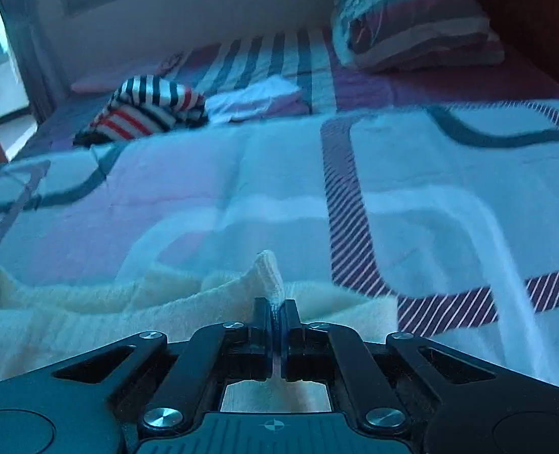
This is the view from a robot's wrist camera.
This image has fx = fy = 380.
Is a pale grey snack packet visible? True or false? False
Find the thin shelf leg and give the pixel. Not found
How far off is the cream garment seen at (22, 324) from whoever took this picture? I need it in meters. 0.17
